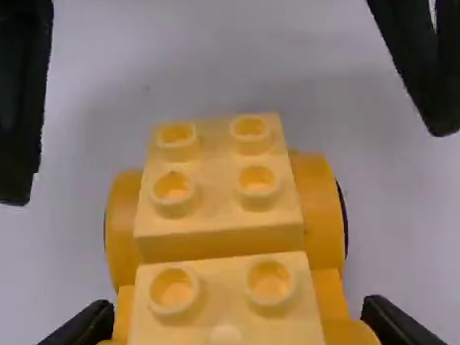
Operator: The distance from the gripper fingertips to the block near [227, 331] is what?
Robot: about 3.0 cm
